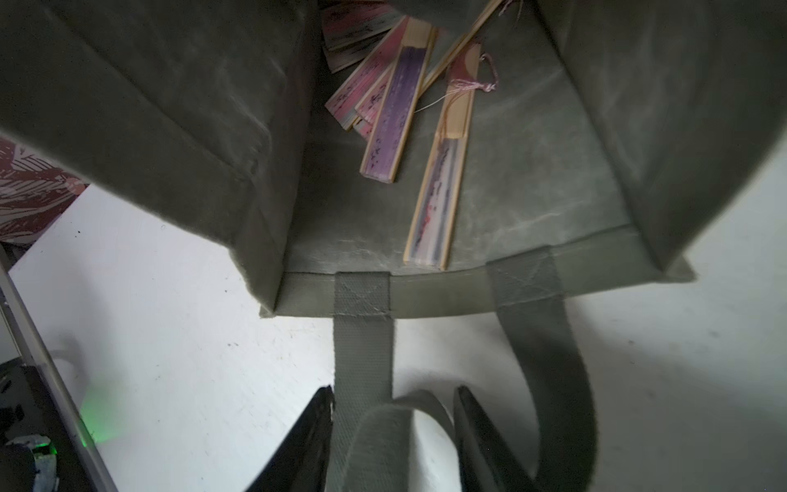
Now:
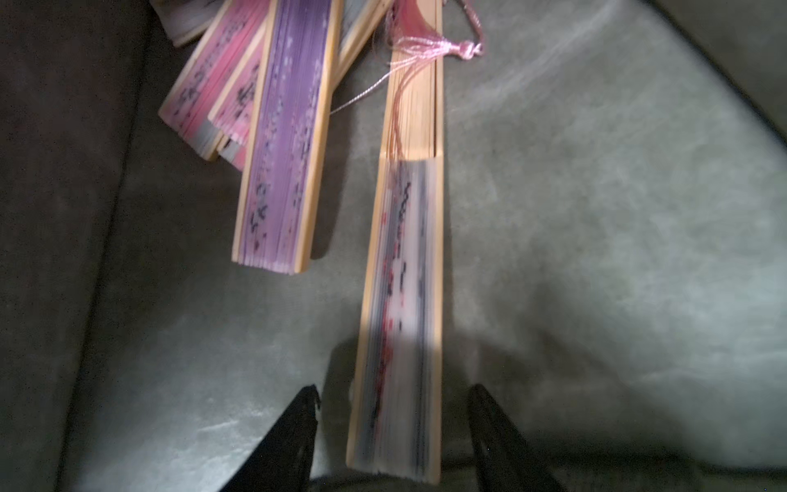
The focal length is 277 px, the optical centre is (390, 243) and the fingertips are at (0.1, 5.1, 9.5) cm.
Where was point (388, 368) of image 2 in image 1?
[427, 224]
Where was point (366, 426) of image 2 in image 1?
[414, 245]
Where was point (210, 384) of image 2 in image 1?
[343, 226]
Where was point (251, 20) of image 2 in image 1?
[380, 64]
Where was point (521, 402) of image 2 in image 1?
[488, 241]
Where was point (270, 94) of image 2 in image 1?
[389, 99]
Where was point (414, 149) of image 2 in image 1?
[452, 133]
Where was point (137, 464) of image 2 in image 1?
[314, 246]
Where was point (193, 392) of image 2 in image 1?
[336, 227]
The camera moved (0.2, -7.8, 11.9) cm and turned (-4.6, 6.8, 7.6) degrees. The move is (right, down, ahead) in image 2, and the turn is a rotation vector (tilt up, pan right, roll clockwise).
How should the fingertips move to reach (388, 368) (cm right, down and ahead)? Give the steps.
Match in image 1: (427, 224)
Lens distortion: small
Corrected for the turn = (427, 224) rotated by (4.6, -6.8, -7.6) degrees = (390, 199)
Shift in y = 199 - 368 = -169 px
Pixels from centre = 199 - 243 = -44 px
Depth = (focal length * move down - pixels from centre * move ahead) / shift = (277 * (-7.8) - (-44) * 11.9) / (-169) = (-2160.6 - (-523.6)) / (-169) = -1637 / (-169) = 9.7 cm
Right of the camera ~ -0.1 cm
Down from the camera ~ 4.1 cm
Offset = (right, down, depth) - fingertips = (-0.1, 4.1, 9.7) - (0.1, 5.1, 9.5) = (-0.2, -1.0, 0.2) cm
If I closed now, would that point be between the fingertips? maybe
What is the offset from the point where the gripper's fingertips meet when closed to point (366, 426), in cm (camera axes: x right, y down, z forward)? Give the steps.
Match in image 1: (414, 245)
Lens distortion: small
Corrected for the turn = (414, 245) rotated by (4.6, -6.8, -7.6) degrees = (380, 222)
Shift in y = 222 - 426 = -204 px
Pixels from centre = 222 - 243 = -21 px
Depth = (focal length * move down - pixels from centre * move ahead) / shift = (277 * (-7.8) - (-21) * 11.9) / (-204) = (-2160.6 - (-249.9)) / (-204) = -1910.7 / (-204) = 9.4 cm
Right of the camera ~ -0.8 cm
Down from the camera ~ 5.8 cm
Offset = (right, down, depth) - fingertips = (-0.8, 5.8, 9.4) - (0.1, 5.1, 9.5) = (-0.9, 0.7, -0.1) cm
If I closed now, would that point be between the fingertips? yes
